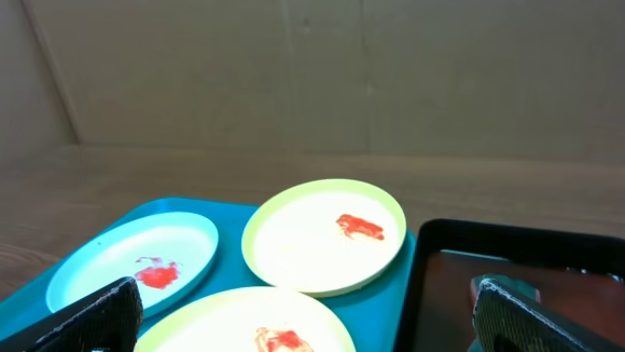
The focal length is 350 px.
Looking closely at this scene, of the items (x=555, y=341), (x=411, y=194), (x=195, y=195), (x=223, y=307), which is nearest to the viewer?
(x=555, y=341)

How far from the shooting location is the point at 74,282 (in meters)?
0.395

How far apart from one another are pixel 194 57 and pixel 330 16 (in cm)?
30.1

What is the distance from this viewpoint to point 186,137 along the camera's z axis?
2.628ft

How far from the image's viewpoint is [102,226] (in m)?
0.530

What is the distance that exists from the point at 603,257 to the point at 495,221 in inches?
4.49

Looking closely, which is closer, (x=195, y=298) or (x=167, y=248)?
(x=195, y=298)

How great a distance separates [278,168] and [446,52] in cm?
33.7

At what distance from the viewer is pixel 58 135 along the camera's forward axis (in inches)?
37.21

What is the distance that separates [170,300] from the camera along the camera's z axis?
1.136 ft

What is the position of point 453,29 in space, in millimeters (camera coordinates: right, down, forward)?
(208, -216, 515)

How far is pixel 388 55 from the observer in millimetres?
564

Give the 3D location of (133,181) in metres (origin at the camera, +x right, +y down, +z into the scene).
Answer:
(-0.348, 0.011, 0.670)

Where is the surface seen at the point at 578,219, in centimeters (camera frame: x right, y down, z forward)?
(30.4, 5.0, 40.4)

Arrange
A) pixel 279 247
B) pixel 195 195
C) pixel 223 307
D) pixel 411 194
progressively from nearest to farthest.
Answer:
1. pixel 223 307
2. pixel 279 247
3. pixel 411 194
4. pixel 195 195

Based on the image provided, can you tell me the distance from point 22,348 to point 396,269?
33.5cm

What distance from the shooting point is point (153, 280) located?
0.389 metres

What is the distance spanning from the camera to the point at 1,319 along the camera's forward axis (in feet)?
1.188

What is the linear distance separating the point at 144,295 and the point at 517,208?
44.7cm

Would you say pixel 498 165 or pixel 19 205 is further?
pixel 19 205

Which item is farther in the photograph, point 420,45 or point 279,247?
point 420,45

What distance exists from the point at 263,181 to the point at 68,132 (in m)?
0.717

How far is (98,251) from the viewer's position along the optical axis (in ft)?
1.442
